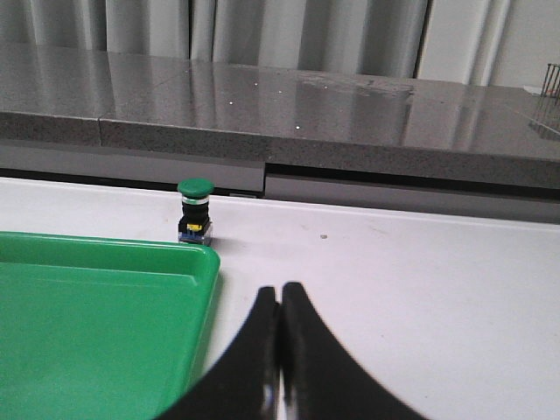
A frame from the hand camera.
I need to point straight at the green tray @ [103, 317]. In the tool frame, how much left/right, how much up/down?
0.157 meters left, then 0.161 meters down.
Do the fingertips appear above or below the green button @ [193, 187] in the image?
Below.
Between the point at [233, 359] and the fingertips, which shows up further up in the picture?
The fingertips.
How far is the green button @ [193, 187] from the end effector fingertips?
0.364 meters.
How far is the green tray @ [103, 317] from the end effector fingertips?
0.319 meters.
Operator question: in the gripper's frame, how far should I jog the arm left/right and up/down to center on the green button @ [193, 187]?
0.093 meters left, then 0.079 meters down.
